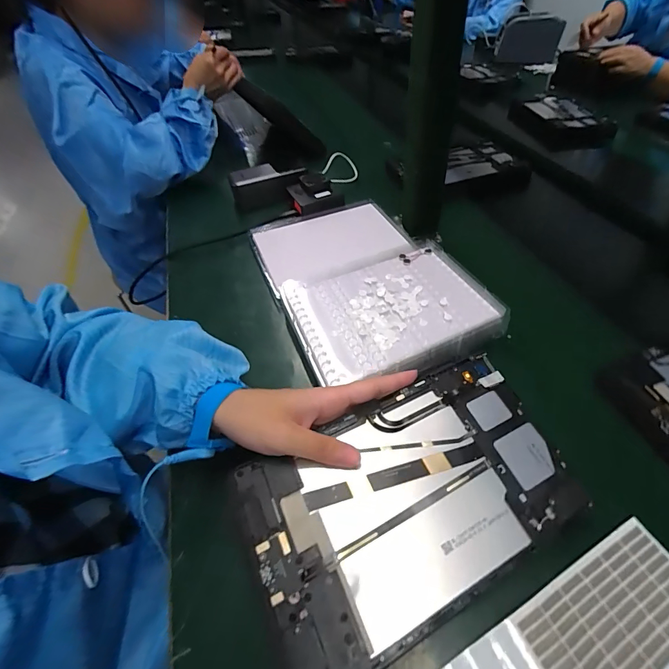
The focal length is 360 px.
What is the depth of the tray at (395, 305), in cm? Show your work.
Edges: (300, 350), (502, 304)
True size ≈ 26.4 cm
Apparent size = √((502 − 300)² + (350 − 304)²) = 207 px
Distance from the camera = focal length × true size ÷ apparent size = 360 × 26.4 ÷ 207 = 45.9 cm
